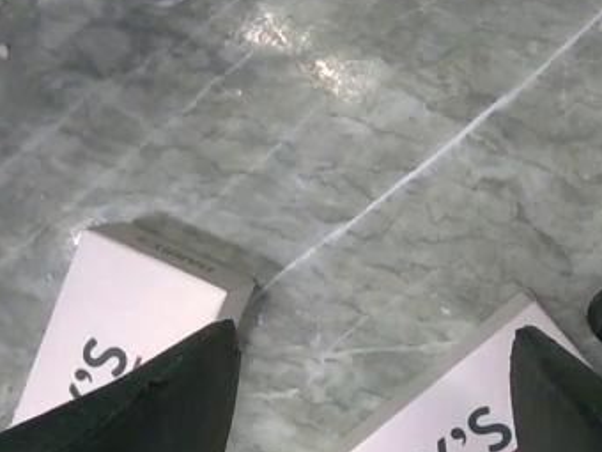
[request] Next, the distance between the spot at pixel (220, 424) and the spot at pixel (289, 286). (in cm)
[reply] 13.9
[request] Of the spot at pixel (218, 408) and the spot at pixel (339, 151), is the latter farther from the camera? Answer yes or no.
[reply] yes
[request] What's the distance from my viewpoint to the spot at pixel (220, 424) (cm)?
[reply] 13.8
